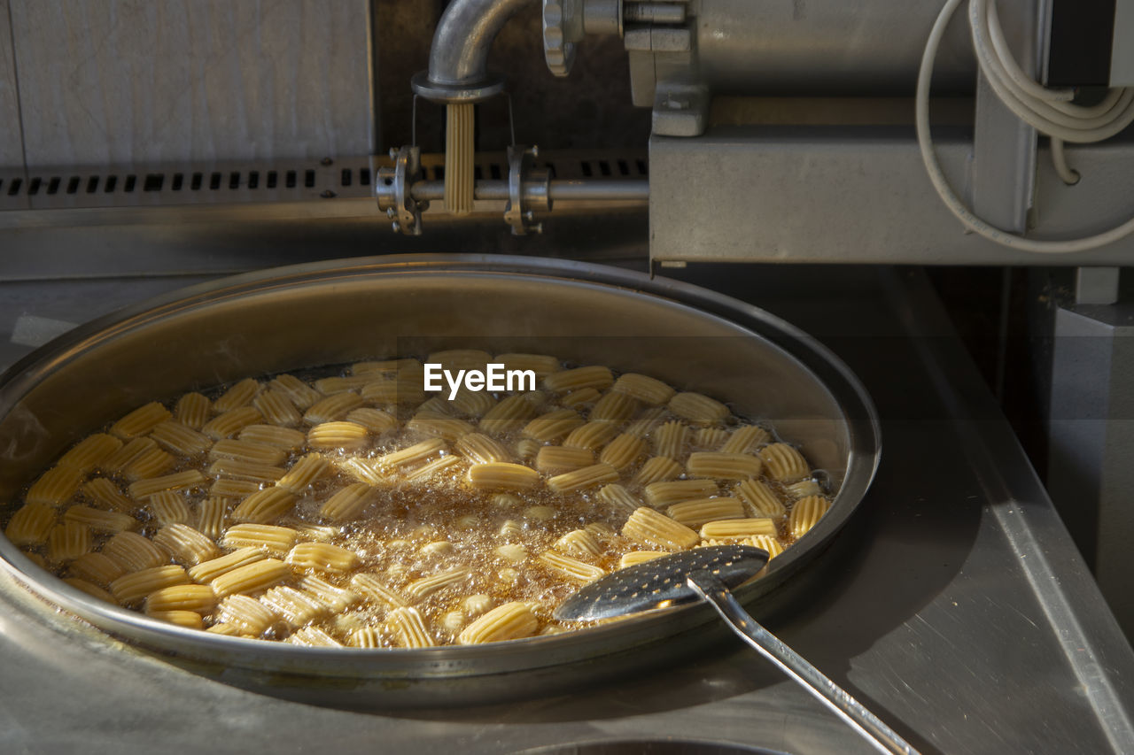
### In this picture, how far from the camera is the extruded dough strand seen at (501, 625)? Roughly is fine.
About 4 ft

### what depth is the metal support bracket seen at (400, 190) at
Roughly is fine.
About 5 ft

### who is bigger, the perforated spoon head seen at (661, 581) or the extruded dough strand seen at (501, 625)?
The perforated spoon head

